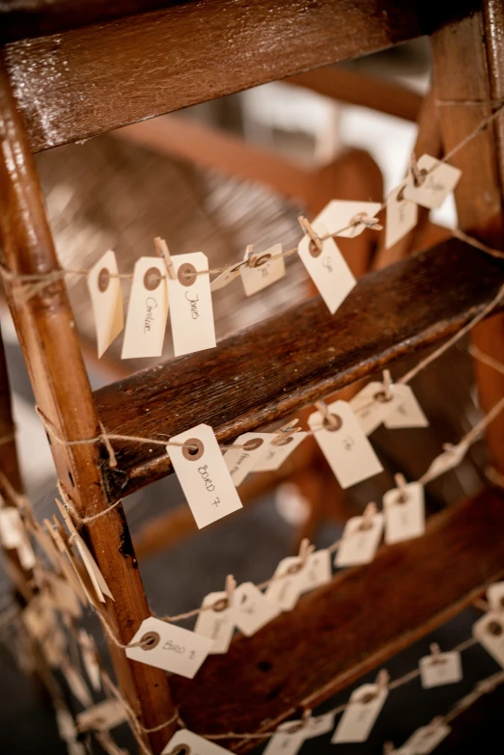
[request] how wide would u say the paper tag at pixel x=204, y=475 is
[reply] I'd put it at 0.04 meters.
[request] Length of the white paper card at pixel x=106, y=300?
[reply] It's about 0.08 meters long.
[request] What's the distance to the white paper card at pixel x=106, y=300 from the camera position?
[reply] 0.70 meters or so.
[request] How much does the paper tag at pixel x=204, y=475 measure along its longest side?
[reply] Roughly 0.07 meters at its longest.
